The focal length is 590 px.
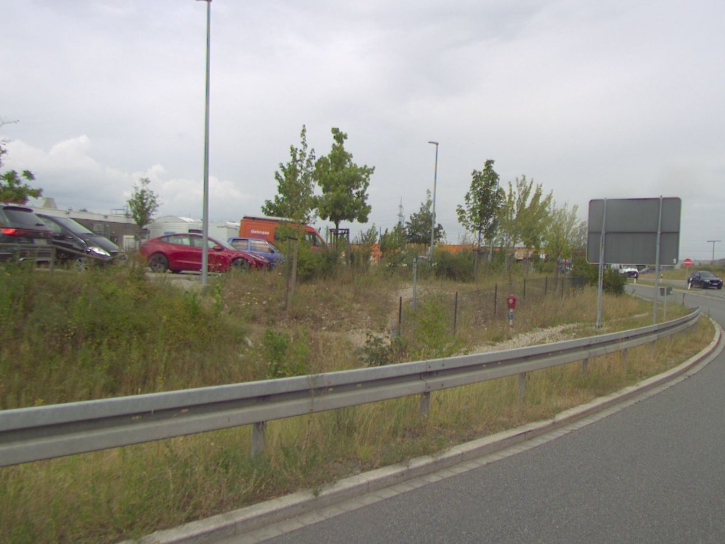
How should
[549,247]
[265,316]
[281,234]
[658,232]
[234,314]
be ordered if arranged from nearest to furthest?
1. [234,314]
2. [265,316]
3. [658,232]
4. [281,234]
5. [549,247]

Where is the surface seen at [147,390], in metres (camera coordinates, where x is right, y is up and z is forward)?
(-4.17, -2.22, 11.50)

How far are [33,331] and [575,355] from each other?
9374mm

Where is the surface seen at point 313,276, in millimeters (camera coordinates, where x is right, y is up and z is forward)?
(-1619, -152, 19580)

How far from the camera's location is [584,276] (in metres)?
32.4

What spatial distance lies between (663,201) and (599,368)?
10492 millimetres

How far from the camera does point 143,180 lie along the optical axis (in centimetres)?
3494

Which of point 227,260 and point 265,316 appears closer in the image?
point 265,316

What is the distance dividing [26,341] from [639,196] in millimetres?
16724

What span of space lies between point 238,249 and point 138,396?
9871 mm

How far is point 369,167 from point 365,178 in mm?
424

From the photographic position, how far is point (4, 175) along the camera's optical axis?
10.2 m

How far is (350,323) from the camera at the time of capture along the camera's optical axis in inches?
628

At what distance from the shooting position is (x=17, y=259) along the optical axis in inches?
511

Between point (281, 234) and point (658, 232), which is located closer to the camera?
point (658, 232)

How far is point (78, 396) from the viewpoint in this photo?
1001cm

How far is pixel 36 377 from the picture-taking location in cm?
1032

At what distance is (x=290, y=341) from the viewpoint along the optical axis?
48.7ft

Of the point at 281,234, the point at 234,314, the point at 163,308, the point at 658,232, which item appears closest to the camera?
the point at 163,308

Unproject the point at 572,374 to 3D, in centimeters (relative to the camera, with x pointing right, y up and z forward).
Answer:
(316, -148, 867)

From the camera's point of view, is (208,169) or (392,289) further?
(392,289)

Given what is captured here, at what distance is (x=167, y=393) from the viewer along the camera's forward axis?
11.9m

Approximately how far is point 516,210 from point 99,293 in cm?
1833
